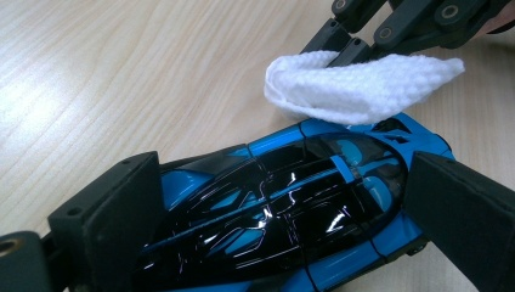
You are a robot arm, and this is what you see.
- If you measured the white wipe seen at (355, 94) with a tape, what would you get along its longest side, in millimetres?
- About 66 mm.
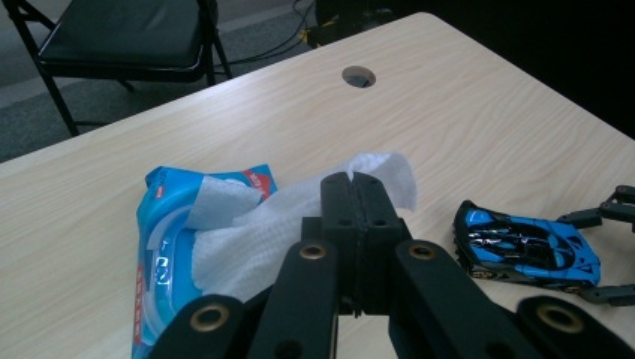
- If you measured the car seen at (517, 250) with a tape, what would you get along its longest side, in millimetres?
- About 146 mm.
